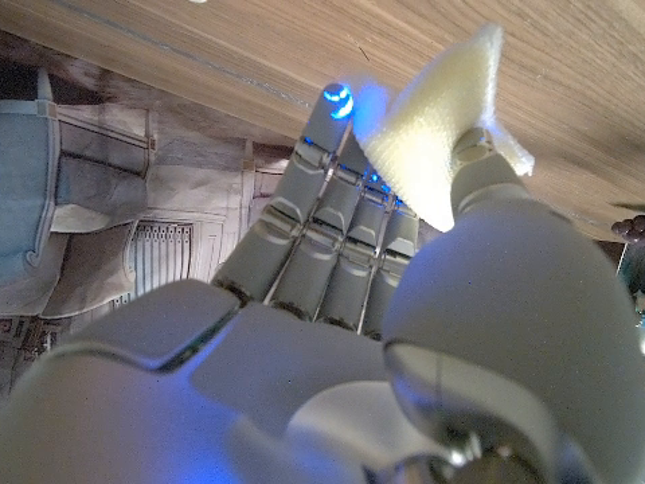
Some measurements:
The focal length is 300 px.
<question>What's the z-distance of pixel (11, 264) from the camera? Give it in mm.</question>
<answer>~657 mm</answer>
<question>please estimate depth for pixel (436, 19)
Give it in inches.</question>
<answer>~8.4 in</answer>
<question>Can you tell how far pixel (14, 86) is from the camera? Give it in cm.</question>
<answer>~60.6 cm</answer>
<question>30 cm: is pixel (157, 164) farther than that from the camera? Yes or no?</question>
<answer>yes</answer>
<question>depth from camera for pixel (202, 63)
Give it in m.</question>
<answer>~0.447 m</answer>
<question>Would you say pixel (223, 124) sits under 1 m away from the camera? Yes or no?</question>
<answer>yes</answer>
